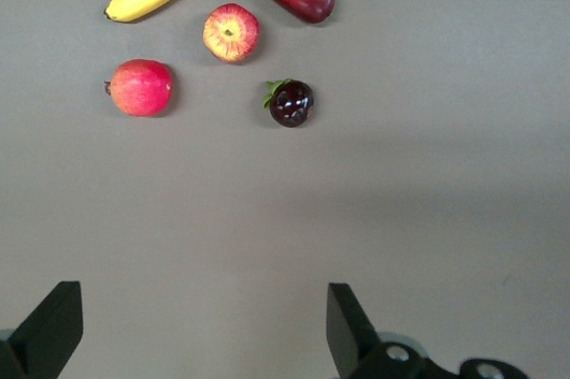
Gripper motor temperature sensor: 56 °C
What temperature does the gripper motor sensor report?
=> 56 °C
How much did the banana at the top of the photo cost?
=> Can't tell from the photo
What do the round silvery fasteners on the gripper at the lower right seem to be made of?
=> They seem to be made of metal.
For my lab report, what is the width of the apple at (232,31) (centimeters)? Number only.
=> 6.9
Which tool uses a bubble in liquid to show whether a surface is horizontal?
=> A spirit level
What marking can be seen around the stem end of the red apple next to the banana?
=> A yellowish patch
